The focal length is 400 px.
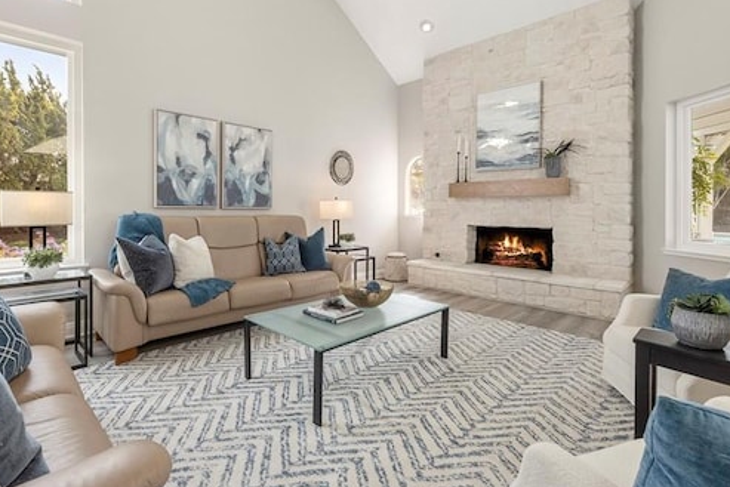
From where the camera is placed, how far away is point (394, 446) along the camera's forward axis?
192cm

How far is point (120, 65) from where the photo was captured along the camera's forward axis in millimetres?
3226

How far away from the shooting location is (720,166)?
146 inches

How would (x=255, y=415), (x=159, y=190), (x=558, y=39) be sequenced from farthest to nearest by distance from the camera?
1. (x=558, y=39)
2. (x=159, y=190)
3. (x=255, y=415)

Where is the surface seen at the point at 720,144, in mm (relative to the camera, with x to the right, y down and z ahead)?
(3088, -888, 3703)

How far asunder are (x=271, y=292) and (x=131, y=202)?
5.02ft

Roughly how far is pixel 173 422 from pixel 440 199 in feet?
14.3

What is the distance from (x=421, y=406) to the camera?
2286mm

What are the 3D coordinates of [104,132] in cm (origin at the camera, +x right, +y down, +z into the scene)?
(-226, -97, 319)

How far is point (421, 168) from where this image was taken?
6.27 m

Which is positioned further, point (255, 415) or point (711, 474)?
point (255, 415)

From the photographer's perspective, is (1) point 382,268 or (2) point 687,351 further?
(1) point 382,268

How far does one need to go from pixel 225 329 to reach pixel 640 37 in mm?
5006

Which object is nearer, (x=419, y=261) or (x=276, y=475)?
(x=276, y=475)

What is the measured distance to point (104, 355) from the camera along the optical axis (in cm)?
280

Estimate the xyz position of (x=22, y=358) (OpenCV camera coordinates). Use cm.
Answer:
(-138, 46, 151)

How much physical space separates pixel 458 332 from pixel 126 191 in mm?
3185

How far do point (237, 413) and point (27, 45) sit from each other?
3.28 m

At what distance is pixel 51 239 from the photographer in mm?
3062

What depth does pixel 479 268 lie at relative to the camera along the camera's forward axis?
5044 mm

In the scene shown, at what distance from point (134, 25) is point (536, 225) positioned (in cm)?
467

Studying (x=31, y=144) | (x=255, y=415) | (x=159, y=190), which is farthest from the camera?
(x=159, y=190)

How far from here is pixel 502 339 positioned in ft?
11.1
